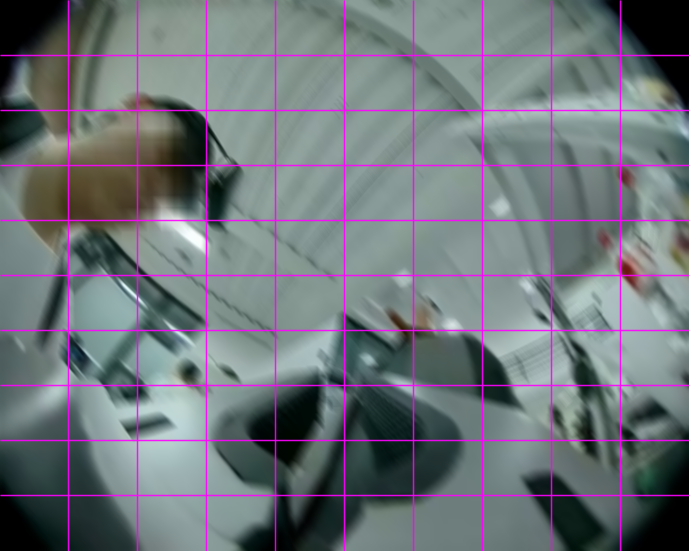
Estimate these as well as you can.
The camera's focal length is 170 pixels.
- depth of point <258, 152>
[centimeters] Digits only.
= 119
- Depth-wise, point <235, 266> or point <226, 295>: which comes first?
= point <235, 266>
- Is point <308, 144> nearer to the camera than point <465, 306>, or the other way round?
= point <308, 144>
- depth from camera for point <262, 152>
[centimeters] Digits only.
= 119
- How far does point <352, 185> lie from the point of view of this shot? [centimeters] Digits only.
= 130
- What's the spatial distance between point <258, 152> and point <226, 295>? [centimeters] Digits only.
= 228
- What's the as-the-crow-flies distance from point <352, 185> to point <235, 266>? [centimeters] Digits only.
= 178
